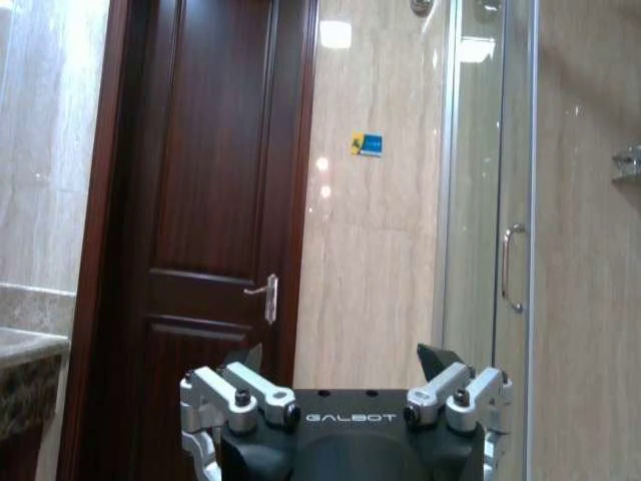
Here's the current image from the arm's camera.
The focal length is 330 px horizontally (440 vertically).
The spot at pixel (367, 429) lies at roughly 0.11 m from the camera.
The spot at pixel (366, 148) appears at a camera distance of 1.20 m.
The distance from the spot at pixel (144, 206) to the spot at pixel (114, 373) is 0.49 m.
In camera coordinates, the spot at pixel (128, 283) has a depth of 1.27 m.
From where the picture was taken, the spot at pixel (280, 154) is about 1.30 m away.
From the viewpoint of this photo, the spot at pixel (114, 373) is 1.24 m away.
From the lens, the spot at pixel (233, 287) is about 1.26 m away.
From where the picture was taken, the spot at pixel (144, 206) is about 1.29 m away.
